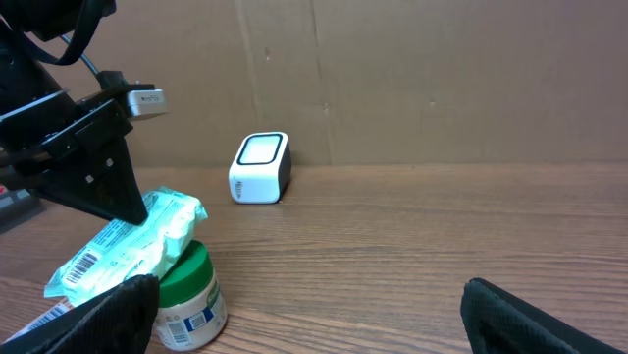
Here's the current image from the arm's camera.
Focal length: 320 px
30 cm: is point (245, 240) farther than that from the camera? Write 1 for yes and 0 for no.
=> 1
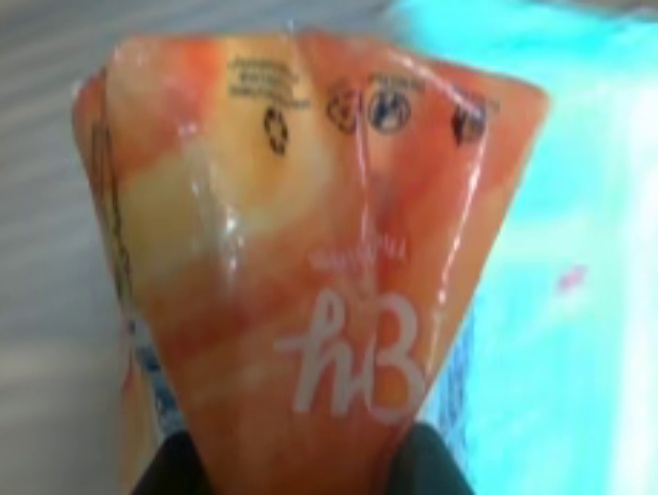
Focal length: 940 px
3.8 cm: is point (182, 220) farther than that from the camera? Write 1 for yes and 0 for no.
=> 1
